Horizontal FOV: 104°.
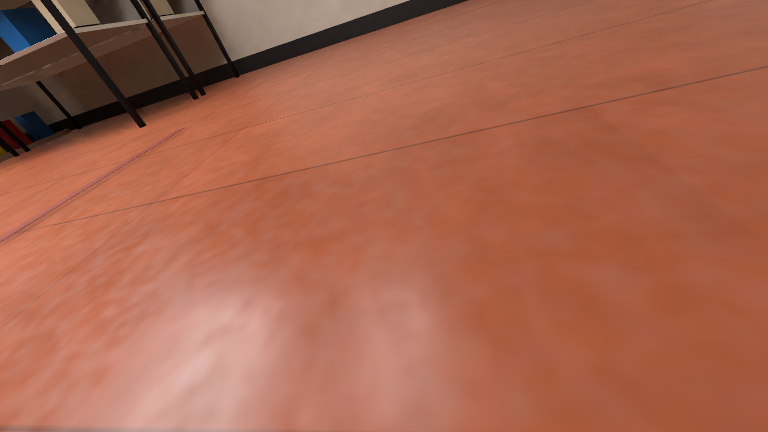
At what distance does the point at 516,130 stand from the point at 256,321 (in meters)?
0.61

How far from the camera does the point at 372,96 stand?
3.971 ft

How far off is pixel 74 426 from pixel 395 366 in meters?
0.40

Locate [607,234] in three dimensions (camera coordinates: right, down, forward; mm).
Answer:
(273, 23, 370)

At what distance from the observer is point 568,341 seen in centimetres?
28.6

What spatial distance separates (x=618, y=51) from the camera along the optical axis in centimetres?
84.1

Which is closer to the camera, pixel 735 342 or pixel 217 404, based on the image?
pixel 735 342

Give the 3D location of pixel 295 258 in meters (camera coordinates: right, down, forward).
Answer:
(-0.149, 0.072, 0.509)

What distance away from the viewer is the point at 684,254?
322mm

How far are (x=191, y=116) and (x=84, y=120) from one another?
4.17 m

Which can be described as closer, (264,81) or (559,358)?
(559,358)

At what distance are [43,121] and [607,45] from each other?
6.54 m

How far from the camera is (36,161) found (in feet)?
9.08

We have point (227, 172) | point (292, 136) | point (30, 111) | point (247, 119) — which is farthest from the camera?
point (30, 111)

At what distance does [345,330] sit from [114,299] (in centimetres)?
50.0

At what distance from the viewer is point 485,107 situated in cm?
79.3

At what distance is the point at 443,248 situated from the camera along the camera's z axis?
0.43 metres

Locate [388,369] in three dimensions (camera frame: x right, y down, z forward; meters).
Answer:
(0.005, 0.159, 0.314)

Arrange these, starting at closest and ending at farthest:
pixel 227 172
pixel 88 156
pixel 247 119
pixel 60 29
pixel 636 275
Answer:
pixel 636 275 < pixel 227 172 < pixel 247 119 < pixel 88 156 < pixel 60 29

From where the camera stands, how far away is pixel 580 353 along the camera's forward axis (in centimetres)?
27.5

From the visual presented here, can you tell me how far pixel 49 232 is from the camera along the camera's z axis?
998 millimetres

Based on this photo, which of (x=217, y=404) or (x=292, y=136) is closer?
(x=217, y=404)

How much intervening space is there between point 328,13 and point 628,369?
13.757 ft
